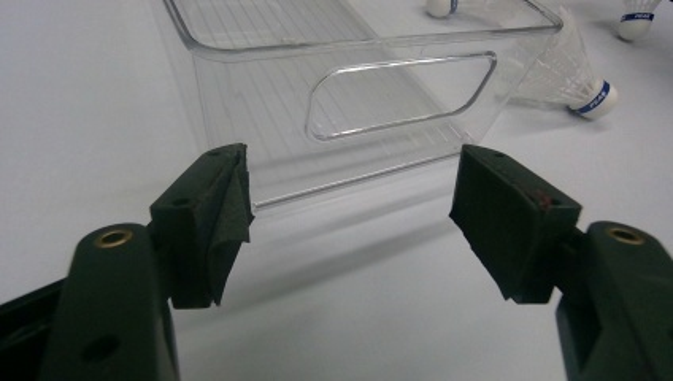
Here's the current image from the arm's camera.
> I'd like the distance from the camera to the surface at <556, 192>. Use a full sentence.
The surface at <556, 192> sits 7.9 centimeters from the camera.
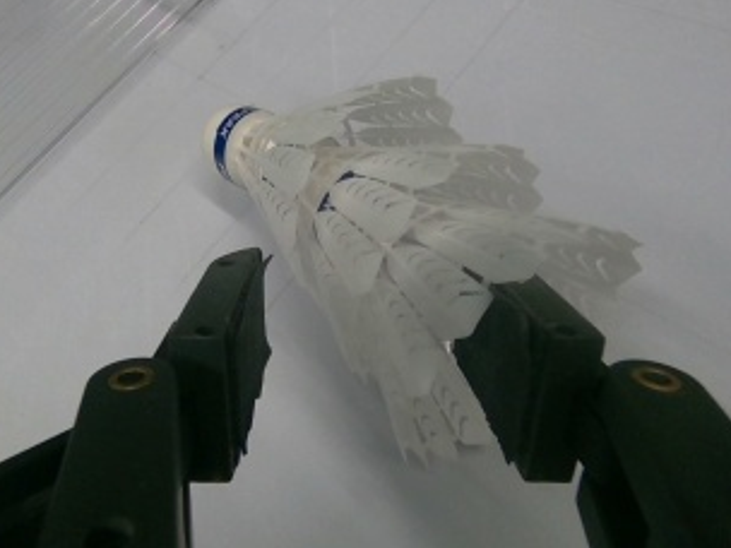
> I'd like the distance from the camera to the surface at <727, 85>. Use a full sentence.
The surface at <727, 85> sits 17.3 centimeters from the camera.
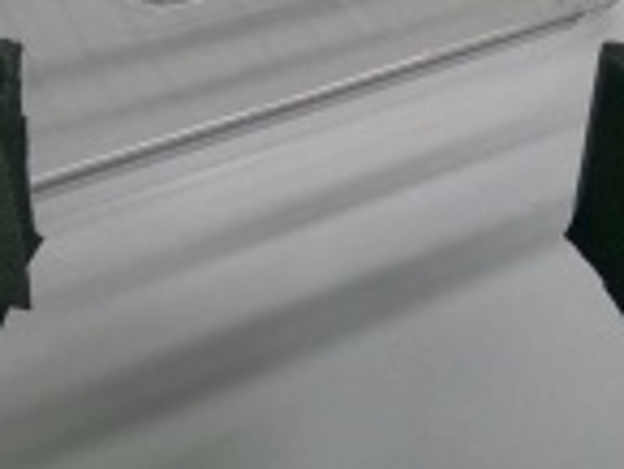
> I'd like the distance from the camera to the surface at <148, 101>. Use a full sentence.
The surface at <148, 101> sits 16.6 centimeters from the camera.
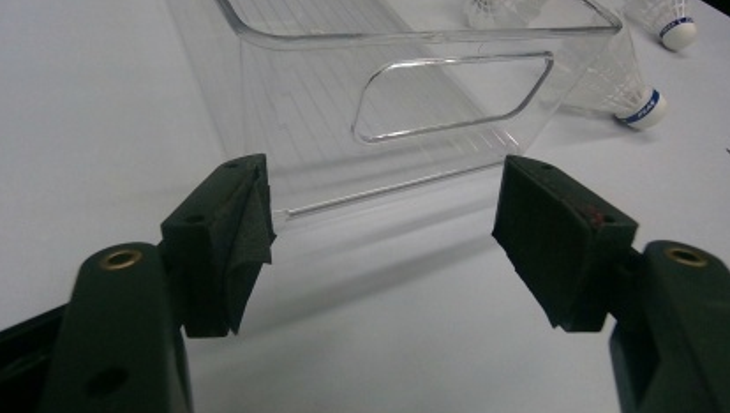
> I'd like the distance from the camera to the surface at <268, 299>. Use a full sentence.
The surface at <268, 299> sits 13.6 centimeters from the camera.
